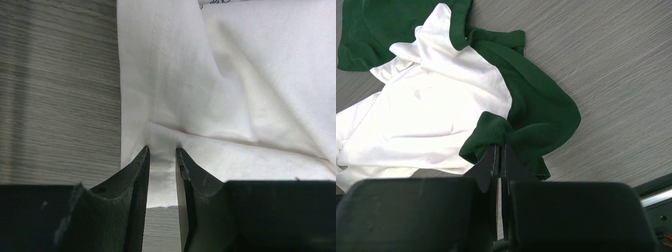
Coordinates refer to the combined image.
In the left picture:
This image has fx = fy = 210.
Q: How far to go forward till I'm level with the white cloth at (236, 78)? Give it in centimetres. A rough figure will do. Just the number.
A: 3
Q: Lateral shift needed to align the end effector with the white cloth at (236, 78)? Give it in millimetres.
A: 48 right
